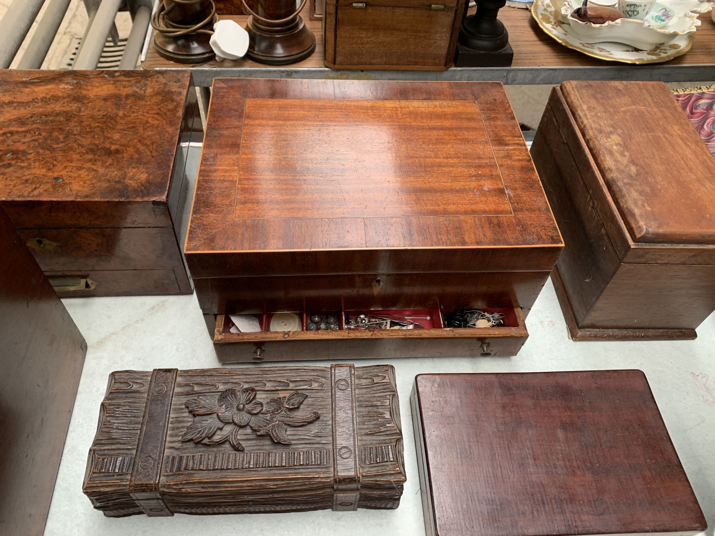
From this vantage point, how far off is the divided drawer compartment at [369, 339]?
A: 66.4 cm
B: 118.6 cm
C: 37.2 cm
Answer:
A
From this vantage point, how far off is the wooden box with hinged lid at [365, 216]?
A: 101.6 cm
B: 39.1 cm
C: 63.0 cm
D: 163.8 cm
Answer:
C
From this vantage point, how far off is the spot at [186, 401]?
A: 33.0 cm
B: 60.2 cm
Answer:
B
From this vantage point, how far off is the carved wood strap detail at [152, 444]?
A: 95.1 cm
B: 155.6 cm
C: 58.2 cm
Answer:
C
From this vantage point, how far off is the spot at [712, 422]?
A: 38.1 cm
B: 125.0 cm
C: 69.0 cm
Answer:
C
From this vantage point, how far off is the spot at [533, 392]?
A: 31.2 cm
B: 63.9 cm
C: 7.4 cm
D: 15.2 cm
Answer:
B
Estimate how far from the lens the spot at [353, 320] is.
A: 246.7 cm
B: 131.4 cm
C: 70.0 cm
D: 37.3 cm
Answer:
C
